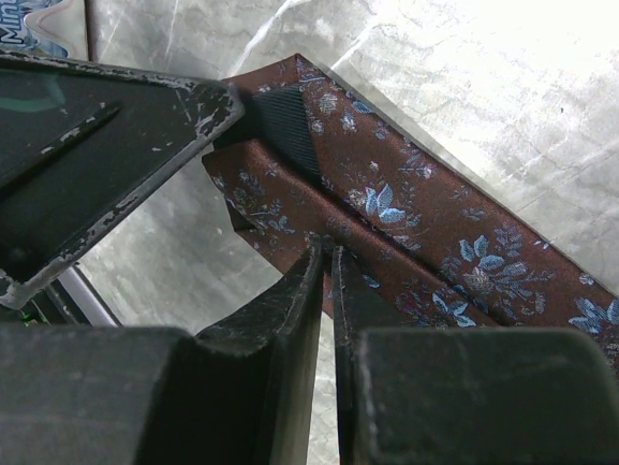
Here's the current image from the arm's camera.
Question: Determine how far the end effector tips are from the fabric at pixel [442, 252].
[A] 4.2 cm
[B] 7.3 cm
Answer: A

